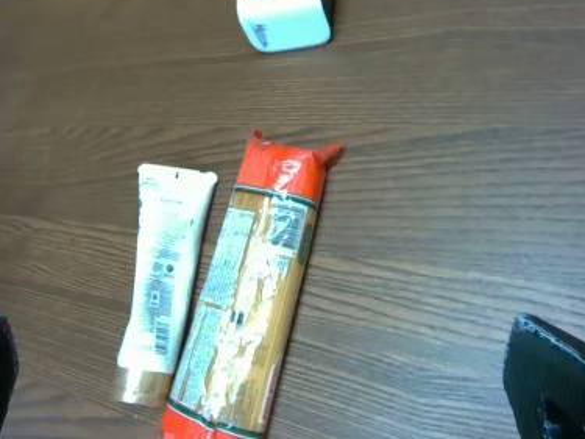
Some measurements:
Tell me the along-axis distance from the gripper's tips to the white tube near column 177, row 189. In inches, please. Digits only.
13.4

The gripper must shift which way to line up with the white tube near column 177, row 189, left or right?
left

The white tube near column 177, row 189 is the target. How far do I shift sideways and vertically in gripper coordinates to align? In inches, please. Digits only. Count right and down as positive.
(-3.0, 6.0)

